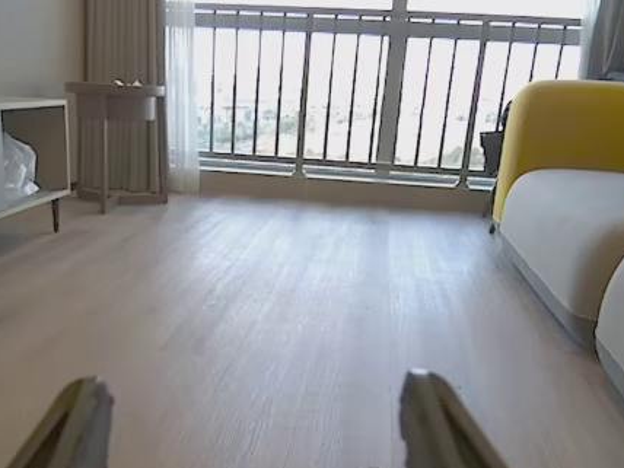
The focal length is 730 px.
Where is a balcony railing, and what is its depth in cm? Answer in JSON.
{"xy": [343, 88], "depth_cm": 371.0}
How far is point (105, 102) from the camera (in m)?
3.186
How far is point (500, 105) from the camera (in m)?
3.506
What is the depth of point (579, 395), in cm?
152.7
